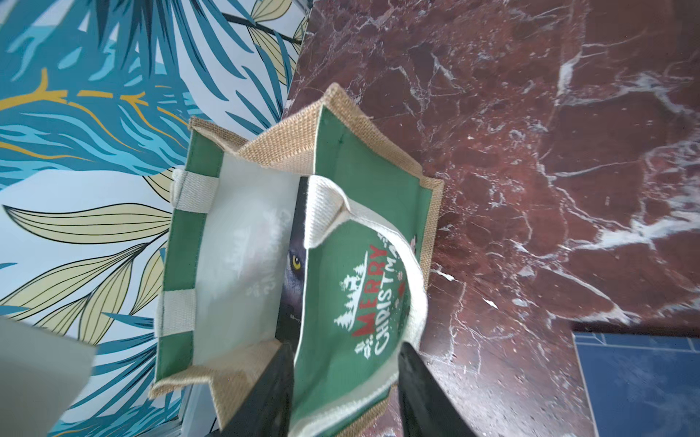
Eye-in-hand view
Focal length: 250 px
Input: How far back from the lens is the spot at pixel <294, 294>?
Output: about 32.2 cm
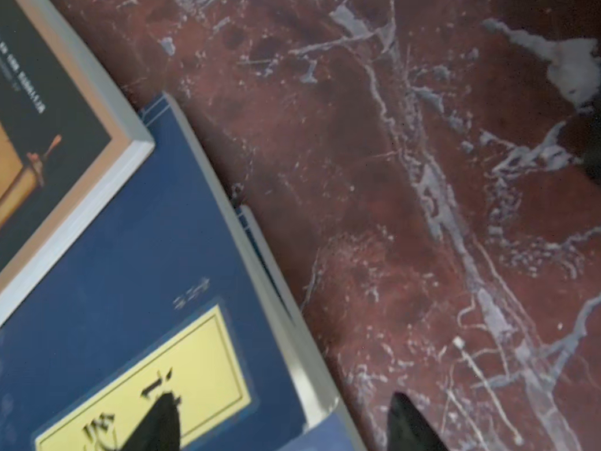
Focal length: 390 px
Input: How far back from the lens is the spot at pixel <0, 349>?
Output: about 16.4 cm
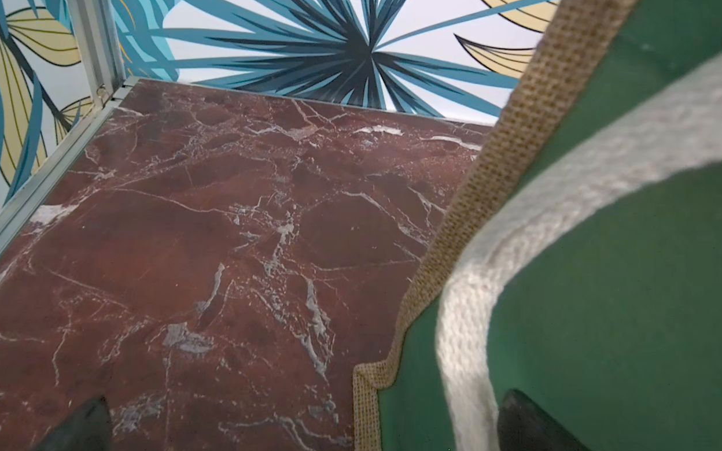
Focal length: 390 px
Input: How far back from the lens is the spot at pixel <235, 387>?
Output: about 22.5 cm
